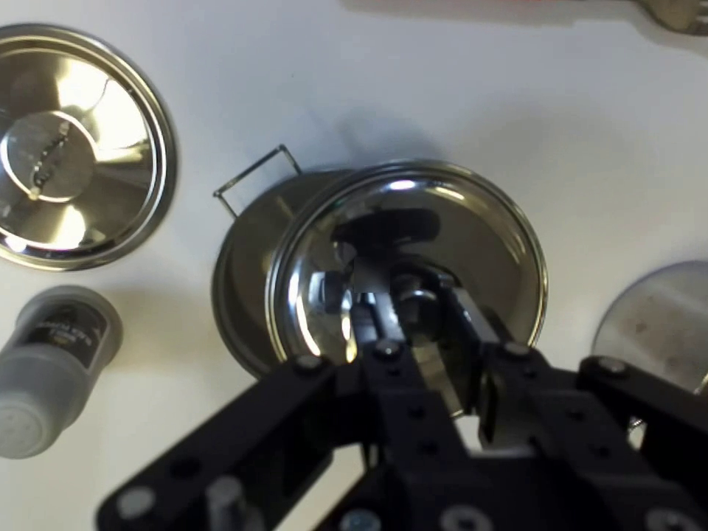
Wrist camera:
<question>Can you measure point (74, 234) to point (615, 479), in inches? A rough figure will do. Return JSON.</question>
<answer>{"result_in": 8}</answer>
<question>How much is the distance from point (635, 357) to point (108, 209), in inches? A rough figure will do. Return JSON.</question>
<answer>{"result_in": 10}</answer>
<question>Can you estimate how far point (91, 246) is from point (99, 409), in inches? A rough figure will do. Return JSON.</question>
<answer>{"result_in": 3}</answer>
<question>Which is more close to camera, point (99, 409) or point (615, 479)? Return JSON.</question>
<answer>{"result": "point (615, 479)"}</answer>
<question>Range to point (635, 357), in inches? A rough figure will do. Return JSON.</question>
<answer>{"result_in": 10}</answer>
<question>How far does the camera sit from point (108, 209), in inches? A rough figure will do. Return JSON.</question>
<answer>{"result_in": 9}</answer>
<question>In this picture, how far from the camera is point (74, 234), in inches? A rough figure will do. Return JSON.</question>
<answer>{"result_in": 9}</answer>
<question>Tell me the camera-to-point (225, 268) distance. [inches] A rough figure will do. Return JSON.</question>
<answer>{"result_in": 8}</answer>
